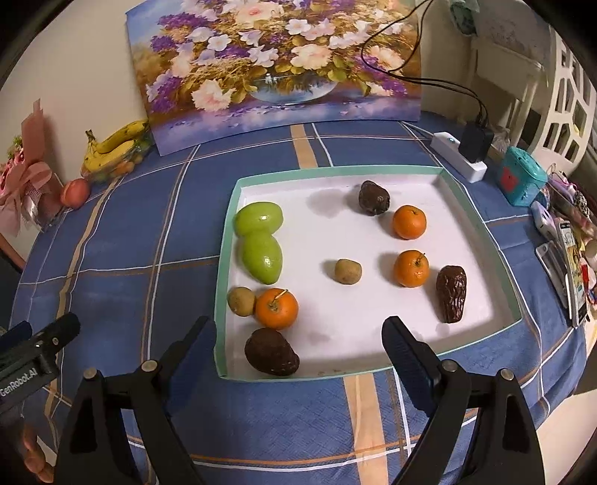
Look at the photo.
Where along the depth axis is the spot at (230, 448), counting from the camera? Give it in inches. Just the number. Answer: 5.4
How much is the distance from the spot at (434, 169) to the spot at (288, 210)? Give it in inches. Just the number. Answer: 8.5
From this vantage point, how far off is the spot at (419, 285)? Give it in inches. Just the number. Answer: 7.5
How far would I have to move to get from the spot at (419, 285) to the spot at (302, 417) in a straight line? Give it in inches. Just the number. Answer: 6.2
